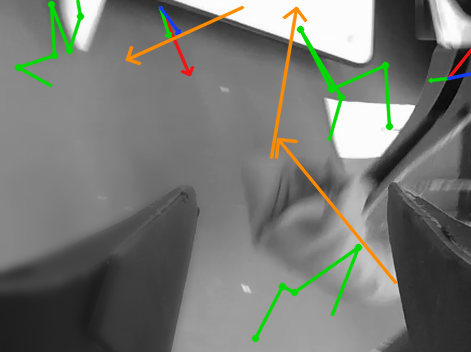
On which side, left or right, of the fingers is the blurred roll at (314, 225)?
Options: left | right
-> right
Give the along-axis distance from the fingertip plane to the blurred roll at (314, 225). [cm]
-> 0.6 centimetres
